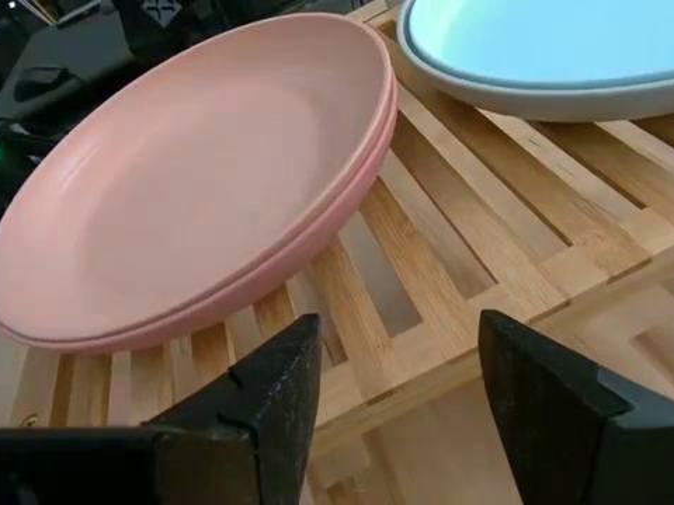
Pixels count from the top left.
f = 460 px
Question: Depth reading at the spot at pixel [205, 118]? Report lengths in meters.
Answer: That's 0.251 m.

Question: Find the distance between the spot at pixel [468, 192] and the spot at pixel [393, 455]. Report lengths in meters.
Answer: roughly 0.190 m

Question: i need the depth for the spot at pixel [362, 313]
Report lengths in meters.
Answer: 0.155 m, roughly.

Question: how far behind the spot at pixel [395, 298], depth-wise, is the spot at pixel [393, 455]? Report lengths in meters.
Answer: I'd say 0.126 m.

